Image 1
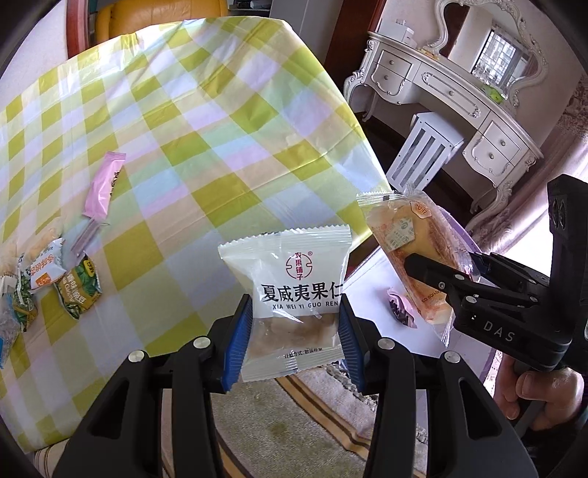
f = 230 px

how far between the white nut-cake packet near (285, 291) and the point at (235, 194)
A straight line from the white nut-cake packet near (285, 291) to the point at (235, 194) would be 15.4 cm long.

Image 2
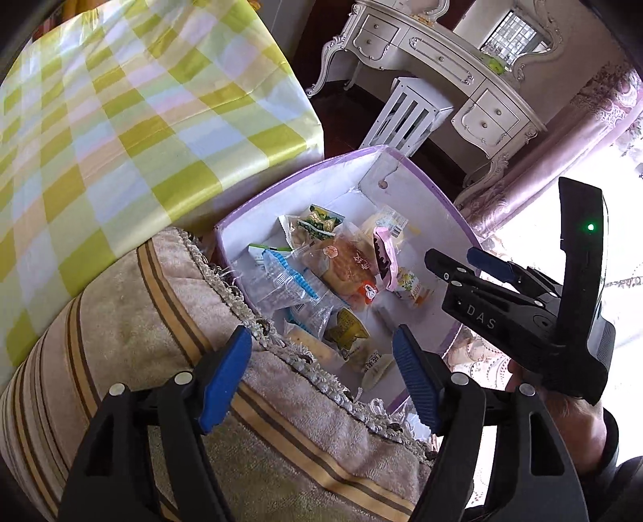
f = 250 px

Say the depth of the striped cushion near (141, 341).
The striped cushion near (141, 341) sits 9.3 cm from the camera.

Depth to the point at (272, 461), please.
The picture puts the point at (272, 461) at a depth of 7.6 cm.

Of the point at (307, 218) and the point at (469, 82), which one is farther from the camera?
Depth comparison of the point at (469, 82) and the point at (307, 218): the farther is the point at (469, 82).

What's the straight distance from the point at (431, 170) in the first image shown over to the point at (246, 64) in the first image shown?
The direct distance between the point at (431, 170) in the first image shown and the point at (246, 64) in the first image shown works out to 104.2 cm.

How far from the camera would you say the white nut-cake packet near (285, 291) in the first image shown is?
In camera coordinates, the white nut-cake packet near (285, 291) in the first image shown has a depth of 10.6 cm.

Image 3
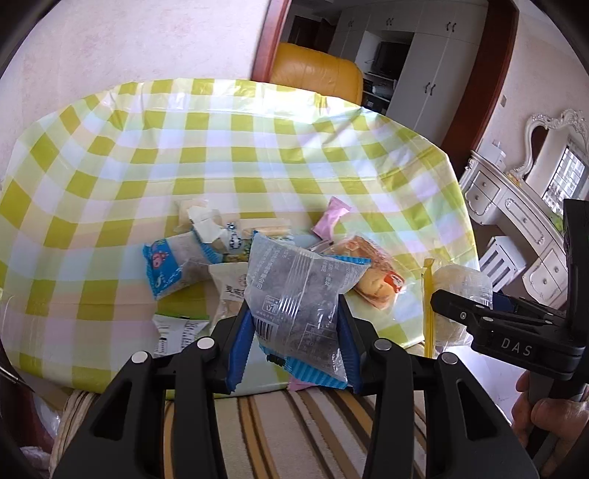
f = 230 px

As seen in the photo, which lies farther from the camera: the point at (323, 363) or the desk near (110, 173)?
Of the point at (323, 363) and the desk near (110, 173), the more remote from the camera is the desk near (110, 173).

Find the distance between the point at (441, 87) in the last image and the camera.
The distance from the camera to the point at (441, 87) in the last image is 132.2 cm.

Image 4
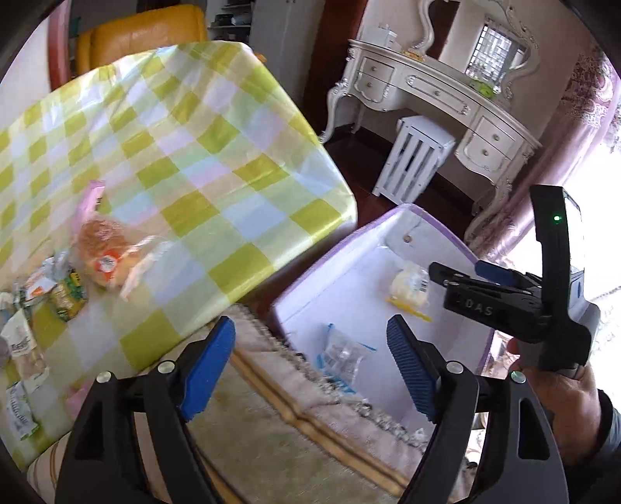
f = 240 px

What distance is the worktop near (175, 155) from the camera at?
The picture puts the worktop near (175, 155) at a depth of 29.9 cm.

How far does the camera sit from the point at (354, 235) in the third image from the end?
In camera coordinates, the point at (354, 235) in the third image from the end has a depth of 32.4 cm.

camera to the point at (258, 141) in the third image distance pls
Along the camera's viewing axis, the point at (258, 141) in the third image is 49.7 cm out.

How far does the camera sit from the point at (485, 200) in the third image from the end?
The depth of the point at (485, 200) in the third image from the end is 99.5 cm.

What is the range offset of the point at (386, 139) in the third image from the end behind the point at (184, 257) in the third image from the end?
The offset in depth of the point at (386, 139) in the third image from the end relative to the point at (184, 257) in the third image from the end is 92.2 cm.

